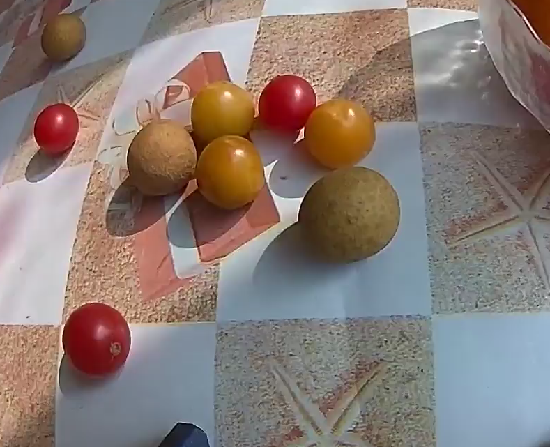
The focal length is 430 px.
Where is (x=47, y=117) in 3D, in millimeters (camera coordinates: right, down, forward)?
(-100, -49, 164)

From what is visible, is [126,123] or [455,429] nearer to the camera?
[455,429]

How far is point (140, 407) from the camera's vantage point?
0.396 feet

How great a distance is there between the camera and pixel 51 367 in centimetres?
13.6

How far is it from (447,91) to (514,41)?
0.04 metres

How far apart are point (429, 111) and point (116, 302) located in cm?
12.3

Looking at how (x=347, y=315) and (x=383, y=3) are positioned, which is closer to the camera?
(x=347, y=315)

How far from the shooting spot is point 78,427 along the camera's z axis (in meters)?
0.12

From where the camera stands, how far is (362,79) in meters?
0.15

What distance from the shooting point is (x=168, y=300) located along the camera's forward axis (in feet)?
0.44

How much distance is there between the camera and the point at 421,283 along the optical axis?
11.5cm

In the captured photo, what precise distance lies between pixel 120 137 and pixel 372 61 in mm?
104

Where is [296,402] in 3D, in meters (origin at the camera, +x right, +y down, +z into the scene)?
(0.005, 0.048, 0.110)

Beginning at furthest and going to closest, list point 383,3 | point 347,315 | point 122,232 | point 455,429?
1. point 383,3
2. point 122,232
3. point 347,315
4. point 455,429

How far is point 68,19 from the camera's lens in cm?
19.6

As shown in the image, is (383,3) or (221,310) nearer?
(221,310)

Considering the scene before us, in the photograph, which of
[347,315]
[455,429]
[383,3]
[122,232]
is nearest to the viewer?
[455,429]

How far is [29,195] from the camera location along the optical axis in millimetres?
173

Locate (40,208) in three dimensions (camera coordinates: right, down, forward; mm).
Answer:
(-103, -11, 168)

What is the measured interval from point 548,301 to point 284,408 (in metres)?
0.08

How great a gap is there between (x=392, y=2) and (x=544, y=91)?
0.09 metres

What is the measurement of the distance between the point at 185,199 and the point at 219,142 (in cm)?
2.8

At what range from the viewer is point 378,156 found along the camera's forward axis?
0.443ft
